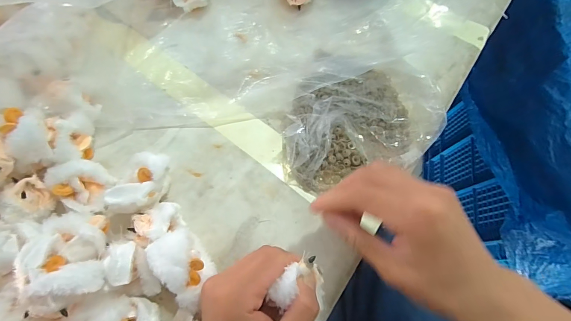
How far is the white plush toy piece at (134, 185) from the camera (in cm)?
30.7
